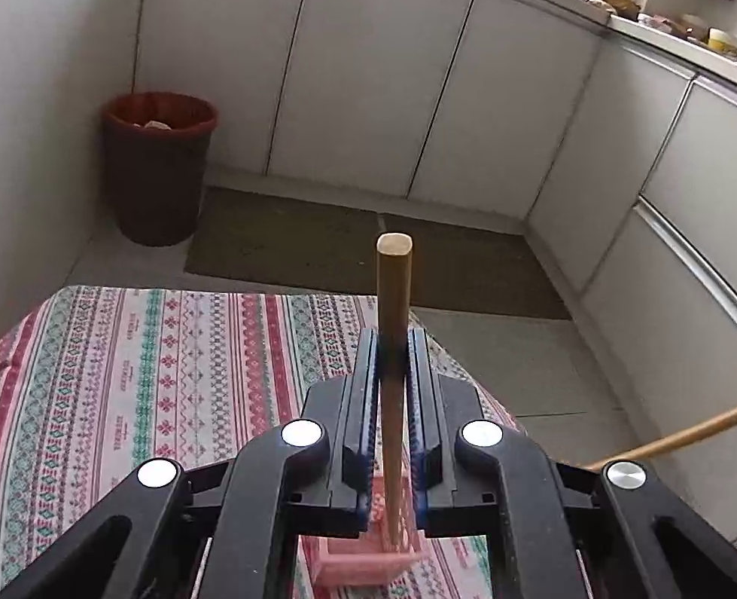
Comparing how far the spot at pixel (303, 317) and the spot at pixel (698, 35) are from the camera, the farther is the spot at pixel (698, 35).
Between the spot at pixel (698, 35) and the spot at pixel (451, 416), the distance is 1713mm.
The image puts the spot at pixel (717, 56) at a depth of 632mm.
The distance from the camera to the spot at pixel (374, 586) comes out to 360mm.
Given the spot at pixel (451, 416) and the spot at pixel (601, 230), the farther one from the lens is the spot at pixel (601, 230).
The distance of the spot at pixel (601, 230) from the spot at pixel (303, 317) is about 840mm.
